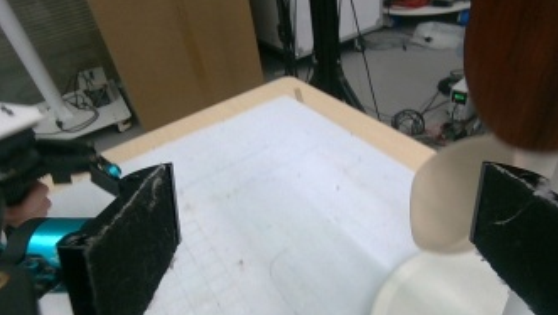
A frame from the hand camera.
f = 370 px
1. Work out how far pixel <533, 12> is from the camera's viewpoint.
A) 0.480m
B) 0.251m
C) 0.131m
C)
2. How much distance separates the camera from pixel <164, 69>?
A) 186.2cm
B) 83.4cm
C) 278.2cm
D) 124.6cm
A)
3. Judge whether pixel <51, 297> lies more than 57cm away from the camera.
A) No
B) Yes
A)
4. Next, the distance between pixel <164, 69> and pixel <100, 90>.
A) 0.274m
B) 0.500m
B)
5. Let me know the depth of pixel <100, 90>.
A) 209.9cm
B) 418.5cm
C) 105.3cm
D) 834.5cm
A)
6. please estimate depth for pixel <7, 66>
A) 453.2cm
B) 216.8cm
B)
